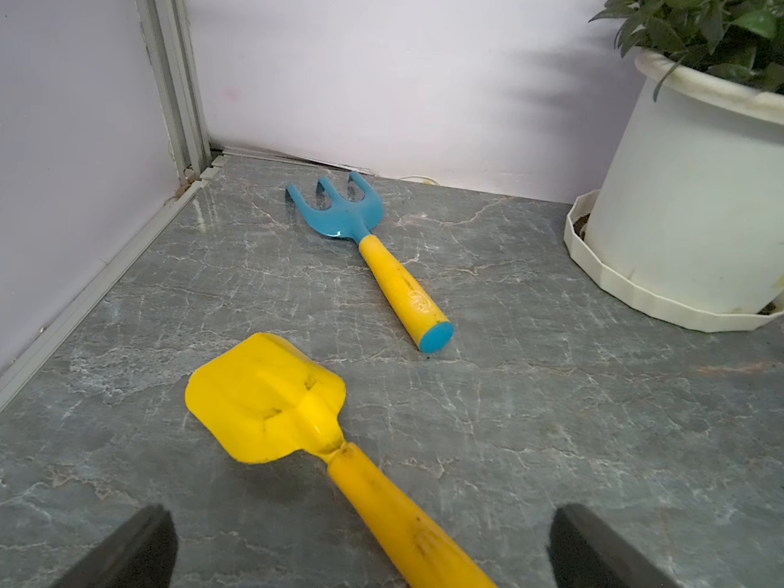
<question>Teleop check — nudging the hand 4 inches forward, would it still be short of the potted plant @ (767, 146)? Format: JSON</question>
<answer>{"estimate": true}</answer>
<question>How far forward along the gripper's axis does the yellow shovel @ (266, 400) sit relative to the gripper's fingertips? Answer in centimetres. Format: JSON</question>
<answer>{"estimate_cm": 9.5}</answer>
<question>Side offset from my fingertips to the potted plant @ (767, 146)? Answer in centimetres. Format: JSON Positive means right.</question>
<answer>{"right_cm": 21.6}</answer>
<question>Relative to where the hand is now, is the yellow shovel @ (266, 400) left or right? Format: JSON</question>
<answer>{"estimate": "left"}</answer>
